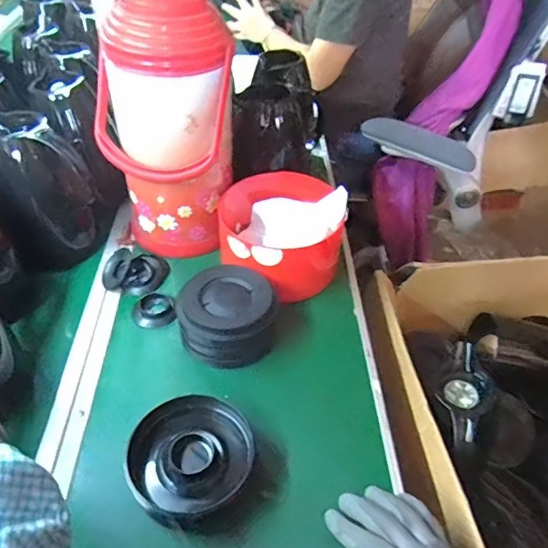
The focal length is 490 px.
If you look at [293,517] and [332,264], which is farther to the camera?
[332,264]

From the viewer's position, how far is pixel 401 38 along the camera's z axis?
1.13 metres

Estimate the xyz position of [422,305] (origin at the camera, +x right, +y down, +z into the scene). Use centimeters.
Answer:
(26.3, 5.5, 87.2)

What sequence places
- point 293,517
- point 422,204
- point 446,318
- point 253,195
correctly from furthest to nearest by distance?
1. point 422,204
2. point 446,318
3. point 253,195
4. point 293,517

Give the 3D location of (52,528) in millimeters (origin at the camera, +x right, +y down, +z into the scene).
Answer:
(-139, 160, 309)

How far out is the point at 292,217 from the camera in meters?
0.74

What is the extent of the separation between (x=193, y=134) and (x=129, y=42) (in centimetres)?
12.3

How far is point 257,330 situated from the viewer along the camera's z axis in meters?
0.58

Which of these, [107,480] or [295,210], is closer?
[107,480]

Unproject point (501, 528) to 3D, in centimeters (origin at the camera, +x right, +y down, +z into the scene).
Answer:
(31.1, 34.7, 67.0)

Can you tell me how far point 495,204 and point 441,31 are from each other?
800 millimetres

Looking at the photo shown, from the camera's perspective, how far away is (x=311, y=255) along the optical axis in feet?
2.27

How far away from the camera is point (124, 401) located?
22.18 inches

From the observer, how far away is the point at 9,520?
0.30 metres

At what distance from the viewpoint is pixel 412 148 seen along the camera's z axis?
1101 mm

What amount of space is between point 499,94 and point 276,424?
911mm

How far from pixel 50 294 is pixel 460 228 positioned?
1072 millimetres

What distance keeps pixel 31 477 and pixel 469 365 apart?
53.2cm

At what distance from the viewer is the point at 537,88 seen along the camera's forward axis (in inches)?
40.76

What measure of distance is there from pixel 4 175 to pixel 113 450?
1.241 feet

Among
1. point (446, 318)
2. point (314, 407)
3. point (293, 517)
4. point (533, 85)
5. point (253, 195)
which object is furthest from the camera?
point (533, 85)

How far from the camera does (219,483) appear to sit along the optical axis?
47.2 centimetres

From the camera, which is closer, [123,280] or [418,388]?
[418,388]
